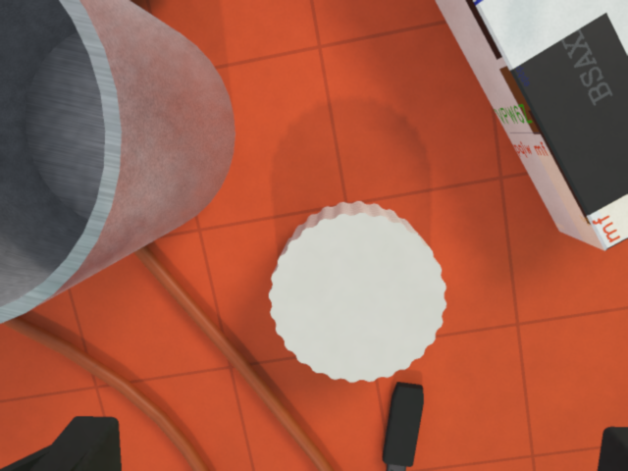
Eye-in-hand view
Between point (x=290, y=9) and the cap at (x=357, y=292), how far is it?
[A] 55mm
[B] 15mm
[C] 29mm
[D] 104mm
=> D
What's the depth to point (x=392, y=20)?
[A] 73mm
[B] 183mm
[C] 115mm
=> B
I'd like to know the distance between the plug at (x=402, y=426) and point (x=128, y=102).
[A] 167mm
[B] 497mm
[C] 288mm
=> A
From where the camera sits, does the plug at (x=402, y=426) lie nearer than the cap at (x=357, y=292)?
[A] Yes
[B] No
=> B
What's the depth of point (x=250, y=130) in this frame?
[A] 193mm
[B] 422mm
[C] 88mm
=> A
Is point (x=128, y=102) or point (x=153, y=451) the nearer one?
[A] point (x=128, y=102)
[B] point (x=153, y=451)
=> A
